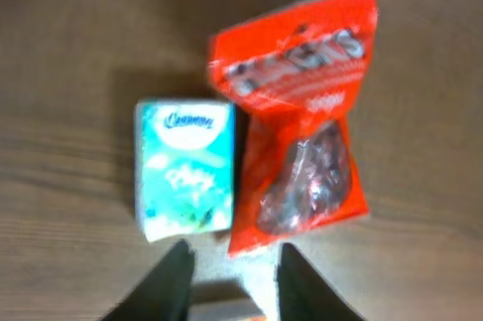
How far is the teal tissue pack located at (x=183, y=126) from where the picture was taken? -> It's roughly 17.7 cm from the lens.
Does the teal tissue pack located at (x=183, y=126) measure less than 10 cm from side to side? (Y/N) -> Y
